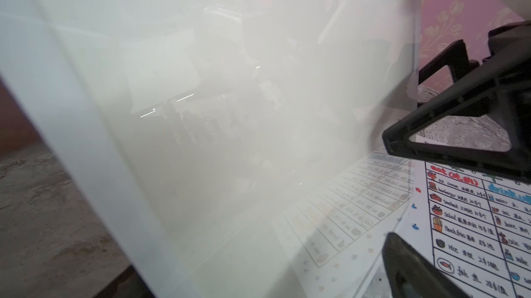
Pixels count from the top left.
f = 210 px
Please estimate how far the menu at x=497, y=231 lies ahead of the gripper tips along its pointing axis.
10.5 cm
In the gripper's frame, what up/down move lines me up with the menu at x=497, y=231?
12.9 cm down
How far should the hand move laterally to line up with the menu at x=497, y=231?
25.2 cm right
